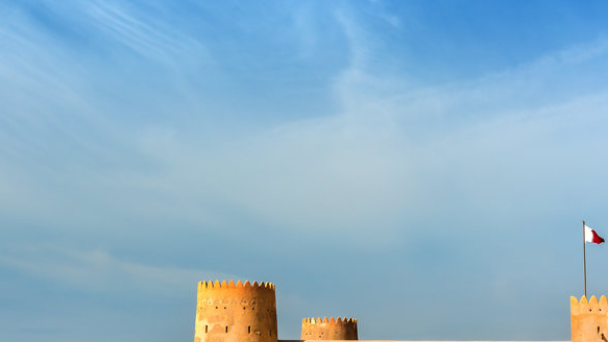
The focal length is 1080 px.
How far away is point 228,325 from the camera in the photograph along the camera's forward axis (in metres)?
44.4

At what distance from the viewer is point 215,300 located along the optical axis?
44759 millimetres

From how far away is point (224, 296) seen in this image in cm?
4472

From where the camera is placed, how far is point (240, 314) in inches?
1751
